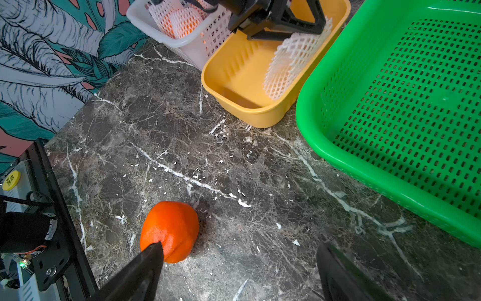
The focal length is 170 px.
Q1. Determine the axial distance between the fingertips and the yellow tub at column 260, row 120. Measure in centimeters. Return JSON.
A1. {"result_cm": 18.9}

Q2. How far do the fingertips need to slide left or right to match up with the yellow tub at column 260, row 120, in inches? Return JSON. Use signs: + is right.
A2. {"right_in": 1.3}

